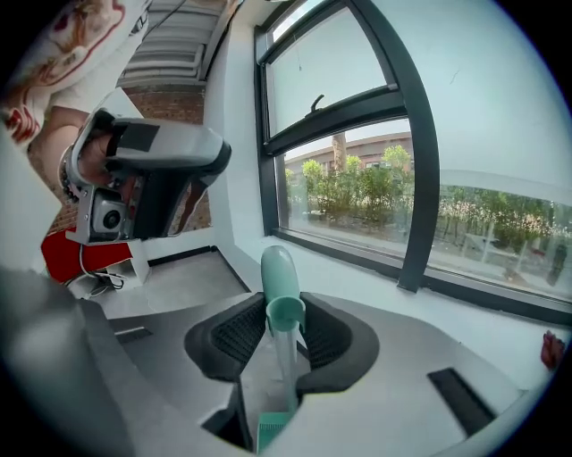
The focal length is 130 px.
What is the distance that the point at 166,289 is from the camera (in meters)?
0.941

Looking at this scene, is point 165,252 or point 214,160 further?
point 165,252

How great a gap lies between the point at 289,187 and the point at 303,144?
0.318 metres

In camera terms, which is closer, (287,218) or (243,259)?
(243,259)

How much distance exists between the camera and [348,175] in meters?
0.581

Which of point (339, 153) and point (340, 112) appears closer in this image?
point (340, 112)

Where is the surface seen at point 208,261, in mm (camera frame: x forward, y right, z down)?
(1464, -918, 429)

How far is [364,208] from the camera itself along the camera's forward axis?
0.558 m

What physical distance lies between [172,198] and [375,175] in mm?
636

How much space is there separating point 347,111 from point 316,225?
61.3cm

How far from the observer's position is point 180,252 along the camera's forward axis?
5.063 ft

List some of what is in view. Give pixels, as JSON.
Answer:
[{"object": "handle", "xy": [279, 273]}]

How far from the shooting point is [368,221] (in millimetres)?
555

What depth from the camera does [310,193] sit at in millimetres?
796

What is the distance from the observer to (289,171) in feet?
2.964

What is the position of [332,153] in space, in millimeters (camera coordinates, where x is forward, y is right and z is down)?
(612, 236, -370)

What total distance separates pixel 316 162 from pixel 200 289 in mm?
1312

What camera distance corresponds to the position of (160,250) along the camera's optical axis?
138.0 centimetres
